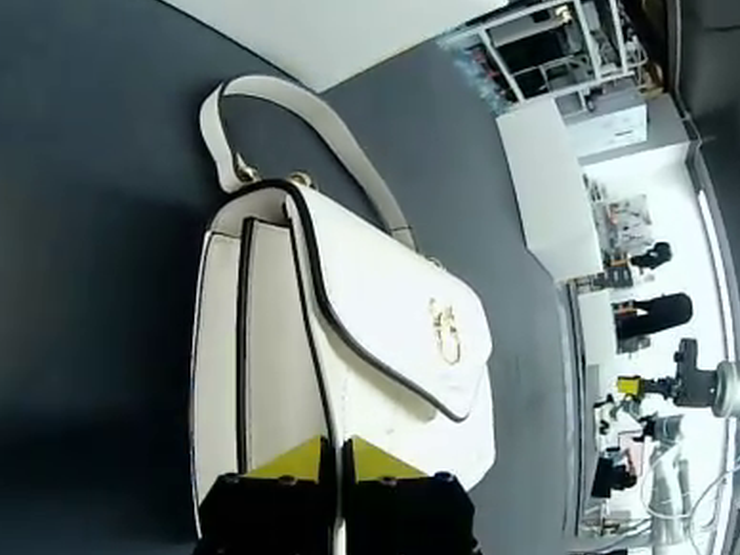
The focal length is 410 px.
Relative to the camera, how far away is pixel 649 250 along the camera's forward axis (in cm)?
421.0

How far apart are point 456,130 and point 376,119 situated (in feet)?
0.83

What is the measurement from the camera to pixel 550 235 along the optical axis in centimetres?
73.0

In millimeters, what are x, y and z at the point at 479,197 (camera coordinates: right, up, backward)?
(158, 115, -559)

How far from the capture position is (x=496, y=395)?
0.45 m

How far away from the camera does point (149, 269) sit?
145 mm

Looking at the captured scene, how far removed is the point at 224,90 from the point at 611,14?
3.64 meters

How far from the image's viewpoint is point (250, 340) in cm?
12.9

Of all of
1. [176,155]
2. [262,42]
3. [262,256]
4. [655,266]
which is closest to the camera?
[262,256]

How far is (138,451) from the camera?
12.3cm

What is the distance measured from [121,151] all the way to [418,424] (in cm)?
17.1

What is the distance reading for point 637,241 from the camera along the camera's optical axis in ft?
14.95

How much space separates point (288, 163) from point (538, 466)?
0.63 metres

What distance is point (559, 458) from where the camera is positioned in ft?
2.59

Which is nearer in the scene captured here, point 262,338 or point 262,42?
point 262,338

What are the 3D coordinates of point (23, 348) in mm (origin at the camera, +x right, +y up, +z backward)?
(-114, -22, -96)

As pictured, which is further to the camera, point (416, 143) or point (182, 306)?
point (416, 143)

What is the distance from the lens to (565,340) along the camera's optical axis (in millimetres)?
1064

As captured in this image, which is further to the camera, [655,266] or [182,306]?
[655,266]

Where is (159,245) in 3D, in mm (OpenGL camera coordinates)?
(-87, 14, -151)

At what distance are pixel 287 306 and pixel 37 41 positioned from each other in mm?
163

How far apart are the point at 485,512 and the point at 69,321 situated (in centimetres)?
42.5

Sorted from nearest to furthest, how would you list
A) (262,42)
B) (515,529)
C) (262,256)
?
(262,256) → (262,42) → (515,529)
